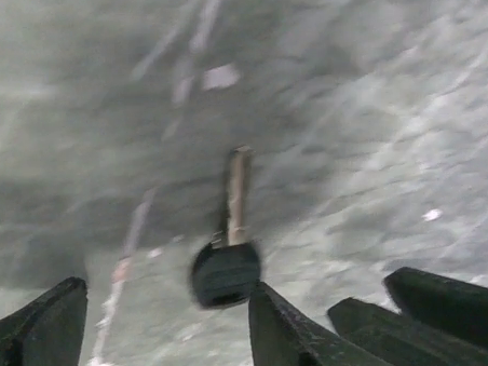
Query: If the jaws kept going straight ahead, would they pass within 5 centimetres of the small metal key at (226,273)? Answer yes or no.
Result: Yes
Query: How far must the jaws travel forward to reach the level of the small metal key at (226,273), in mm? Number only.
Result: 11
